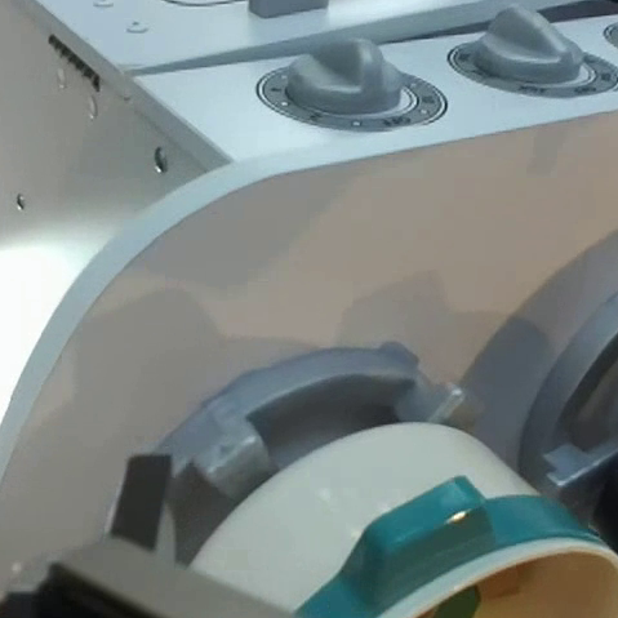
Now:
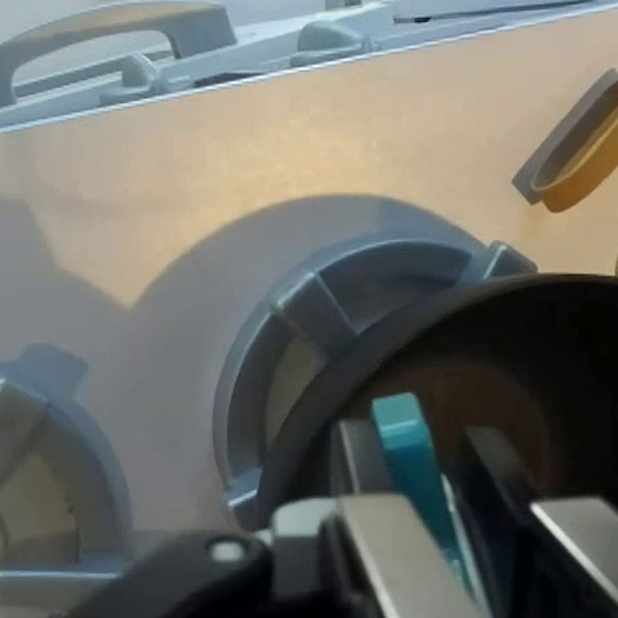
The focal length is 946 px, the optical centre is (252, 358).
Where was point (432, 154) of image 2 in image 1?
out of view
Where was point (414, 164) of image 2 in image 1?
out of view
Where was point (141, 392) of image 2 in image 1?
[497, 373]
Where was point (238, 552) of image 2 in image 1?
on the gripper
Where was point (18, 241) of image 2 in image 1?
[469, 237]
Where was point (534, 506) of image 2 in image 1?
on the gripper
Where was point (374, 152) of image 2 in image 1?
out of view
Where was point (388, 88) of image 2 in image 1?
out of view
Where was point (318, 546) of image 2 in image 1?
on the gripper
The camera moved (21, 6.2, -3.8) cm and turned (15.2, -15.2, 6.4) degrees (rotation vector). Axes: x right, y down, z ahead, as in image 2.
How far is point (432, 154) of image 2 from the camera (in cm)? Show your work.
Match in image 1: out of view, so can't triangulate
Depth by eye ~ 32.9 cm
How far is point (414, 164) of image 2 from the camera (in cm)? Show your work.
Match in image 1: out of view, so can't triangulate
Depth by eye ~ 32.9 cm
